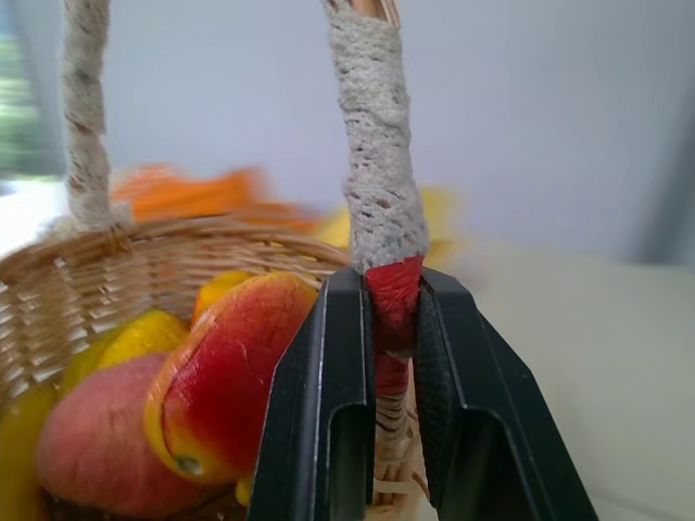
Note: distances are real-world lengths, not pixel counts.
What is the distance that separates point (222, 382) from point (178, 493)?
0.060 m

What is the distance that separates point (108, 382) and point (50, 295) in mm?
91

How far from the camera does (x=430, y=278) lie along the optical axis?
0.082m

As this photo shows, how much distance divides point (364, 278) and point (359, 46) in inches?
1.75

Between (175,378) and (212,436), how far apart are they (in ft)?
0.069

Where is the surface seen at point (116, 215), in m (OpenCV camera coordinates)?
(-0.127, -0.025, 0.241)

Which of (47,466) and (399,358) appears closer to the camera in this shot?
(399,358)

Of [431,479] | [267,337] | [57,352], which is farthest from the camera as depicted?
[57,352]

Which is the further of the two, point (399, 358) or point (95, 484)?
point (95, 484)

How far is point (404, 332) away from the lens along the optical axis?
83mm

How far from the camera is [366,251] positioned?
3.21 inches

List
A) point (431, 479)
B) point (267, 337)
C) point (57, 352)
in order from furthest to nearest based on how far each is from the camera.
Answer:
point (57, 352), point (267, 337), point (431, 479)

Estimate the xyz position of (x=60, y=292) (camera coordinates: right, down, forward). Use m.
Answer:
(-0.149, 0.017, 0.224)

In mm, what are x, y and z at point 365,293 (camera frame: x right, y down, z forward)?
(4, 6, 76)

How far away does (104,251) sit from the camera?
240 millimetres

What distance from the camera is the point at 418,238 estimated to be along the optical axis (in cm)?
8.2

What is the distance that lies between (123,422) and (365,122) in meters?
0.137

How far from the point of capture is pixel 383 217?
81 millimetres

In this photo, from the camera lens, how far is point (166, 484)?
15.4 centimetres

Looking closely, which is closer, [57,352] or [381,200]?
[381,200]

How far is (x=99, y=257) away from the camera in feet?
0.788

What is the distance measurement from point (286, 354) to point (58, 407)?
14.4cm

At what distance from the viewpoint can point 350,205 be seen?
8.3 cm
